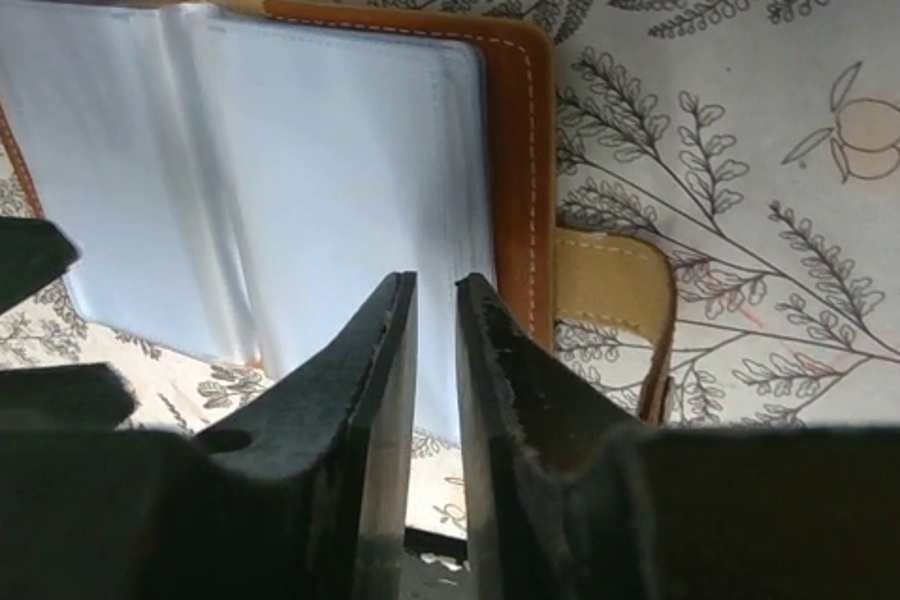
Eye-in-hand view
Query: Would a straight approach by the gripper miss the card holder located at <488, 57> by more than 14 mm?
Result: Yes.
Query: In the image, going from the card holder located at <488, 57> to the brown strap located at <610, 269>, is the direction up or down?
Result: down
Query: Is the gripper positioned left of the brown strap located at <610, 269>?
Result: Yes.
